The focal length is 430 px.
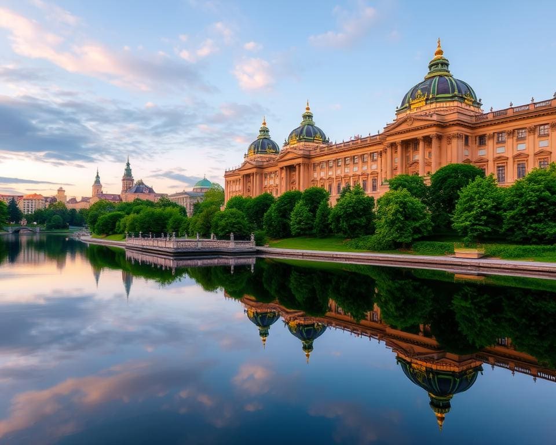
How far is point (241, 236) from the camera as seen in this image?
5856 cm

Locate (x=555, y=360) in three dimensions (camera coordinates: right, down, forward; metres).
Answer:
(6.78, 3.36, 10.55)

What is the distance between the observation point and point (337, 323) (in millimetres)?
14398

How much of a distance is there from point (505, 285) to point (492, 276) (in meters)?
4.73

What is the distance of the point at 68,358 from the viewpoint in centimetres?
1056

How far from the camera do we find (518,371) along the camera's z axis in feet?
32.6

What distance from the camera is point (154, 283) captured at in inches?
980

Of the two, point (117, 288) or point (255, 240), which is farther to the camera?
point (255, 240)

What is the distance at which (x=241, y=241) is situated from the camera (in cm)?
5262

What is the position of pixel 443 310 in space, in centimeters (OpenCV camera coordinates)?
(624, 332, 1625)

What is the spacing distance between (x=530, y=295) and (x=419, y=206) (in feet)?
80.8

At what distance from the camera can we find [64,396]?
8.28m

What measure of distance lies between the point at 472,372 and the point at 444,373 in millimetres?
672

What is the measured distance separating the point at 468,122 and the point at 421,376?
2225 inches

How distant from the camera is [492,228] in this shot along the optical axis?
39219 millimetres

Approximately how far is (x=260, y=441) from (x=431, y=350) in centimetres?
622

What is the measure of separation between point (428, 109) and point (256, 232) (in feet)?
99.1

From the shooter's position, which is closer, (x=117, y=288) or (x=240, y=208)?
(x=117, y=288)

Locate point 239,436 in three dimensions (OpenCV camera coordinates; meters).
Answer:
(-0.61, 3.42, 6.90)

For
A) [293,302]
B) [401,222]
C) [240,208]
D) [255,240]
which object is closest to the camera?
[293,302]

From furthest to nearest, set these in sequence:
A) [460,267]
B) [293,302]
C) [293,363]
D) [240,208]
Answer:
[240,208]
[460,267]
[293,302]
[293,363]

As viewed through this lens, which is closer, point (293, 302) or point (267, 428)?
point (267, 428)

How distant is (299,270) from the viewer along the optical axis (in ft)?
105
